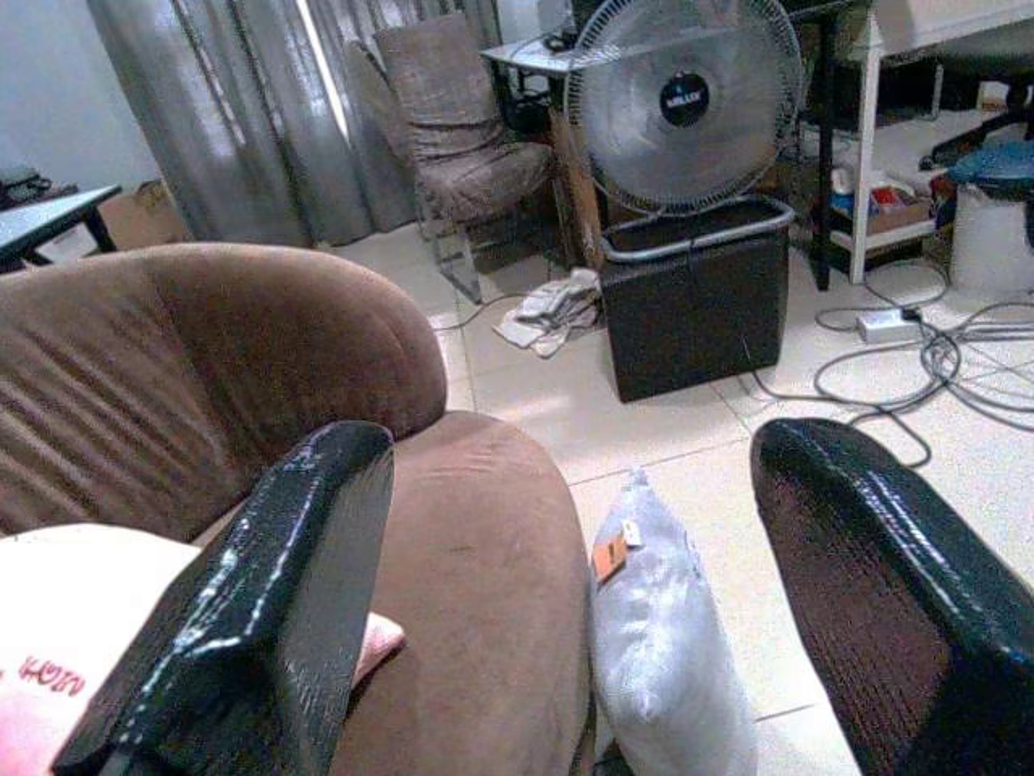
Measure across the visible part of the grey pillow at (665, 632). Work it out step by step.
Real span ~ 12.1 cm
Edge pixels: (593, 657), (719, 615)
Apparent span = sqrt((719 - 593)**2 + (657 - 615)**2) = 133 px
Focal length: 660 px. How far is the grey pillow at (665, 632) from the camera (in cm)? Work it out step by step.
Distance = focal length * real span / apparent span = 660 * 12.1 / 133 = 60.0 cm
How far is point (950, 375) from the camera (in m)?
1.28
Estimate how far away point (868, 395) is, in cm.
129.0
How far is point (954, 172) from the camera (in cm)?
141.2
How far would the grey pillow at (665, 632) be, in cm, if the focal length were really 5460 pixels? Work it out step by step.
Distance = focal length * real span / apparent span = 5460 * 12.1 / 133 = 496.7 cm
